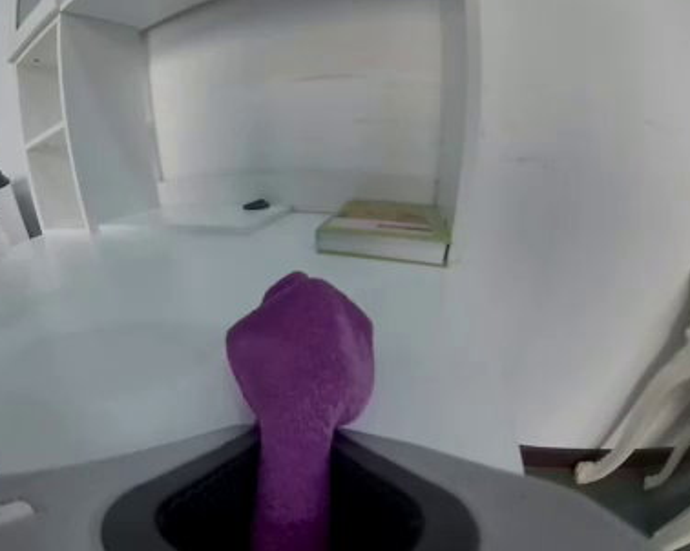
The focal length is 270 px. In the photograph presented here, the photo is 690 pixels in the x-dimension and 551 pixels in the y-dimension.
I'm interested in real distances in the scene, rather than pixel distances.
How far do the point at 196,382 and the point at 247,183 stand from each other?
0.527 metres

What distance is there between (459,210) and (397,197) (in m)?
0.239

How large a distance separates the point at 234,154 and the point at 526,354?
0.838 meters

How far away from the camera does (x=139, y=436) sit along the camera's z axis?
102mm

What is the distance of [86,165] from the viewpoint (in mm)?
407

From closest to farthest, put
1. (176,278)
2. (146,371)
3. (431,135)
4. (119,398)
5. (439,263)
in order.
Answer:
(119,398) < (146,371) < (176,278) < (439,263) < (431,135)

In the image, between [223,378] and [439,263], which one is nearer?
[223,378]

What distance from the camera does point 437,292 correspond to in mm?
259

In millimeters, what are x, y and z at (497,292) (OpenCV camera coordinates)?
(334, 35, 583)

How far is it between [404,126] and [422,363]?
0.467 metres

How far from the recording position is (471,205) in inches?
11.82

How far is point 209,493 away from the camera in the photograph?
0.058 metres

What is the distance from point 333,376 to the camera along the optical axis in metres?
0.098

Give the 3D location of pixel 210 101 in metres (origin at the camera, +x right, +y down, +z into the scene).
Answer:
(-0.291, -0.405, 0.527)

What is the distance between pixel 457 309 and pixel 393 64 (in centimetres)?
46.7

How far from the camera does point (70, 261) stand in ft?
1.006

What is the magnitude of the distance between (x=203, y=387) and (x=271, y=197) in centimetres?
50.2

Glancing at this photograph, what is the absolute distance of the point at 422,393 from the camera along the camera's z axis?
5.82 inches

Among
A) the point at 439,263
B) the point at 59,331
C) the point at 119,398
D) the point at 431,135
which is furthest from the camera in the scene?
the point at 431,135

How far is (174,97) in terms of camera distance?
534 millimetres

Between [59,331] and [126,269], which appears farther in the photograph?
[126,269]

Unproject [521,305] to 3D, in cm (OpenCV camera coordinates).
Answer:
(39.5, 6.3, 58.1)

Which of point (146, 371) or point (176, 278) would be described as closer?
point (146, 371)
